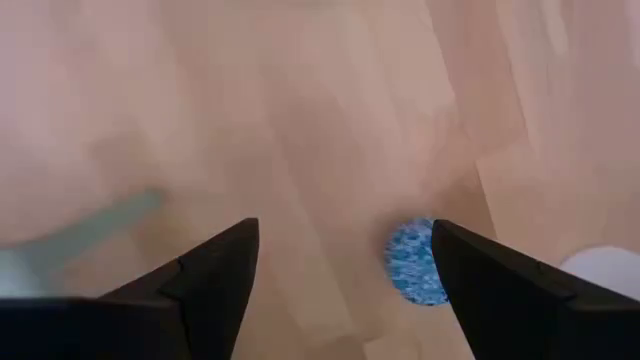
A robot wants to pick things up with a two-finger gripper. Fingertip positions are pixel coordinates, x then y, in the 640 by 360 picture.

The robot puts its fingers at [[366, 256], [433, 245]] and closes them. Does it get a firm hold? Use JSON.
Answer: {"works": true}

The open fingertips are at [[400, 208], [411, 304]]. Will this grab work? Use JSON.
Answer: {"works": true}

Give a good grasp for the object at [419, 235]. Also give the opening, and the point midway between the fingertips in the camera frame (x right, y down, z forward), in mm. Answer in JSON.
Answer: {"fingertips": [[369, 259], [435, 253]], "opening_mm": 54, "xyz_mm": [67, 62, 261]}

